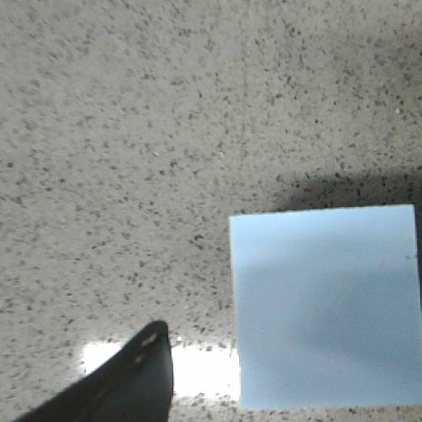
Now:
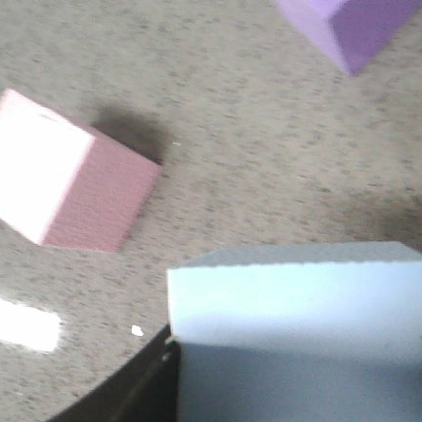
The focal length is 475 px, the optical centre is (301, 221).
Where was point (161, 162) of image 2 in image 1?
out of view
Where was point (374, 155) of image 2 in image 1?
out of view
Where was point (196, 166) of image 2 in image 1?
out of view
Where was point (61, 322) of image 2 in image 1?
out of view
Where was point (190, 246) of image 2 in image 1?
out of view
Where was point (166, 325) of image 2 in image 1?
on the gripper
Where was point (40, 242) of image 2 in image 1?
out of view
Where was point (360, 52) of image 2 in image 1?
out of view
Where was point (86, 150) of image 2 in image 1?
out of view
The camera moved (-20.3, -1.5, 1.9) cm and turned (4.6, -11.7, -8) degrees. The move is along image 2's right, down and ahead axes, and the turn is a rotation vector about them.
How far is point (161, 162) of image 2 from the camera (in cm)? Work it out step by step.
Match in image 1: out of view, so can't triangulate
Depth ≈ 28.8 cm
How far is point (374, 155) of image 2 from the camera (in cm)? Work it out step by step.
Match in image 1: out of view, so can't triangulate
Depth ≈ 25.5 cm
